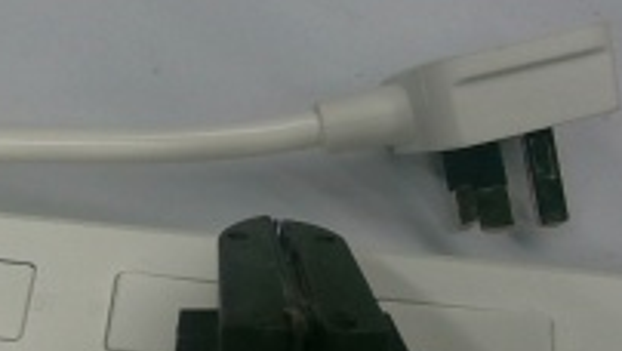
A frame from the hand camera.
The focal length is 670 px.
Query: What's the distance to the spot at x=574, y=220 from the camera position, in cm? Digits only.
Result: 14.8
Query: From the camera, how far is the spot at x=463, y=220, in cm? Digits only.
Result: 14.3
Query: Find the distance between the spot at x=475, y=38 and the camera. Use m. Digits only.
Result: 0.164
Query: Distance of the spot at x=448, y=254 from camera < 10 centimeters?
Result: no
